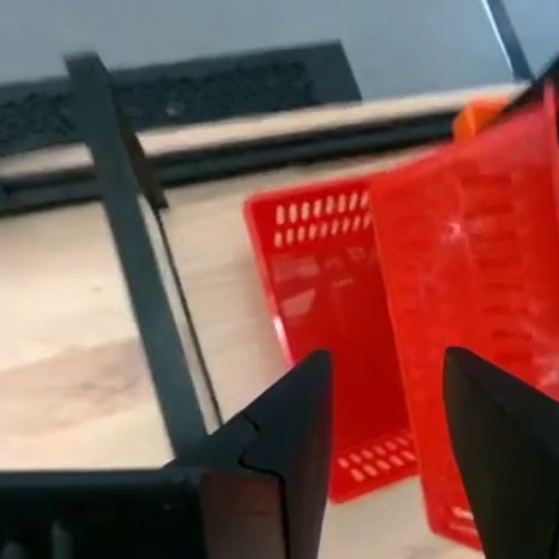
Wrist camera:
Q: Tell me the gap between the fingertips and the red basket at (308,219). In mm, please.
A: 189 mm
